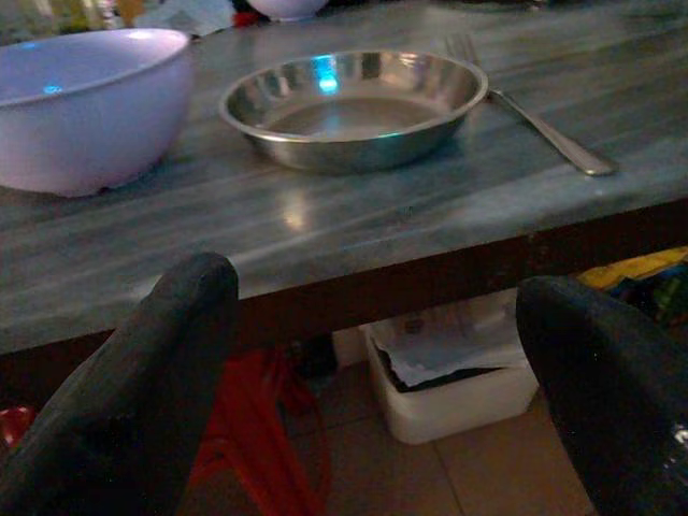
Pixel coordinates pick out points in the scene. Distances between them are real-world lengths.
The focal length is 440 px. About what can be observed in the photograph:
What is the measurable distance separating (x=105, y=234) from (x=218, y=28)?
0.476 m

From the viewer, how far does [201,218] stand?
22.7cm

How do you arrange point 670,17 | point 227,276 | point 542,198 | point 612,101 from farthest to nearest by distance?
1. point 670,17
2. point 612,101
3. point 542,198
4. point 227,276

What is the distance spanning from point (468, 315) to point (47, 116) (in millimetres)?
678

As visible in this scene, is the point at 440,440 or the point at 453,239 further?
the point at 440,440

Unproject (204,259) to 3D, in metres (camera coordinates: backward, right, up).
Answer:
(-0.093, -0.030, 0.000)

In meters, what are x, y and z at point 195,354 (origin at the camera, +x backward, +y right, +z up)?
(-0.077, -0.027, -0.017)

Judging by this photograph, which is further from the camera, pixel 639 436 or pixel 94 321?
pixel 94 321

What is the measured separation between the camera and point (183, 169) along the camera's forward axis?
0.270 metres

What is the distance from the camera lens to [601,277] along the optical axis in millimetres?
795

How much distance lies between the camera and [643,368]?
65 mm

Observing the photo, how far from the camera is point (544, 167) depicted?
237 mm

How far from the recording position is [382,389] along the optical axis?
0.809 meters

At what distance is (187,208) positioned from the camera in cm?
23.6

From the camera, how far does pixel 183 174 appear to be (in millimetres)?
264

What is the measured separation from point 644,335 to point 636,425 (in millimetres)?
15

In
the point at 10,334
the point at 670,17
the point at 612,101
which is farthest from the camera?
the point at 670,17

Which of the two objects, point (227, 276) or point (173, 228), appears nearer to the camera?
point (227, 276)

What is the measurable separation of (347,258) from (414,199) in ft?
0.163

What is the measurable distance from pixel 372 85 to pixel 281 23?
363mm

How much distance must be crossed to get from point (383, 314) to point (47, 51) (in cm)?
27.1

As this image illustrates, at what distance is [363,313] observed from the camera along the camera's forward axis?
8.71 inches

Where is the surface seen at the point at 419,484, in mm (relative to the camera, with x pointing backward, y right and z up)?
(-811, 134, -420)
